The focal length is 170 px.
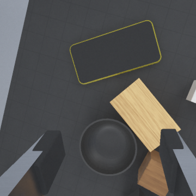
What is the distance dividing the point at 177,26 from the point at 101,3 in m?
0.14

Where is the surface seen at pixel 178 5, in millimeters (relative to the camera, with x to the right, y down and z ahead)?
(139, -159, 276)

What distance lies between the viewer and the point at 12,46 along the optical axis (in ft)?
3.77

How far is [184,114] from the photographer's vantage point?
287mm

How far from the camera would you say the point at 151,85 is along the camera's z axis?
300 mm

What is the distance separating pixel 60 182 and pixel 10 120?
16.1 cm

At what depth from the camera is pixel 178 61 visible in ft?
0.93

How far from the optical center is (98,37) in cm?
31.0

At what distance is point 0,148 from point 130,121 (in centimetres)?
28.8

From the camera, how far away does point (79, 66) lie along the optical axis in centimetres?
32.5

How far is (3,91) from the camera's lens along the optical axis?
119.1cm

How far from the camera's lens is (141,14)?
0.29 metres

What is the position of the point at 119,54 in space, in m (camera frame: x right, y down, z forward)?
(0.040, -0.078, 0.302)
